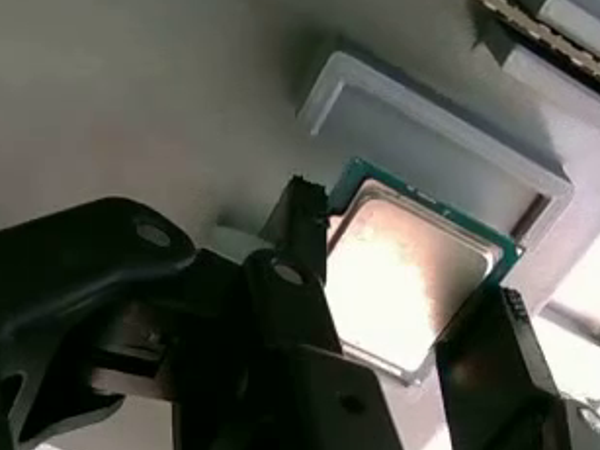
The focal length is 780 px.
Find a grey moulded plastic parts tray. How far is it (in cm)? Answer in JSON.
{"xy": [384, 118], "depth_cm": 15.3}
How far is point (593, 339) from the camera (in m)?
0.20
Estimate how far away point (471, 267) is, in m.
0.15
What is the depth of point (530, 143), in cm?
16.5
